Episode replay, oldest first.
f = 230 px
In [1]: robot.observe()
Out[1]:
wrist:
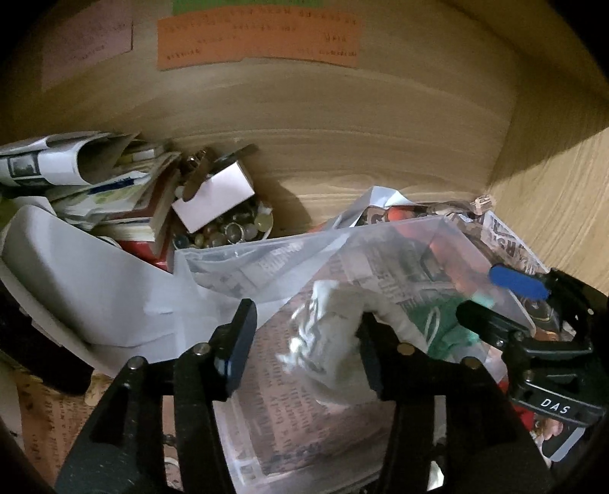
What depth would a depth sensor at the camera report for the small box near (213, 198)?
190 millimetres
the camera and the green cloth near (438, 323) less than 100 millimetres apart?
no
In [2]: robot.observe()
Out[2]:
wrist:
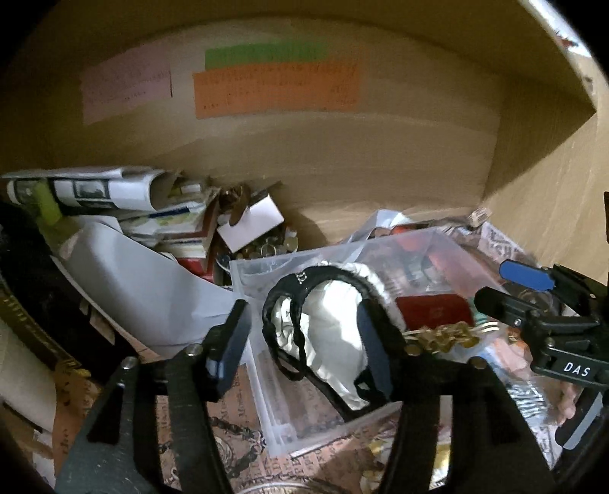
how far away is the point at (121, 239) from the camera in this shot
162 millimetres
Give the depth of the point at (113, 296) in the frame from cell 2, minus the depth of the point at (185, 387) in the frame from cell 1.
99 millimetres
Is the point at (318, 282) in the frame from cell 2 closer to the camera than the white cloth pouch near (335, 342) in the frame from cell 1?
no
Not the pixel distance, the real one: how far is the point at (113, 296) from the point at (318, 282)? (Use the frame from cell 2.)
185 millimetres
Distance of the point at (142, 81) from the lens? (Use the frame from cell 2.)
179 millimetres
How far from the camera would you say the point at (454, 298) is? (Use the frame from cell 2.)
206 millimetres
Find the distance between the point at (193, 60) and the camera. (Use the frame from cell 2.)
185 millimetres
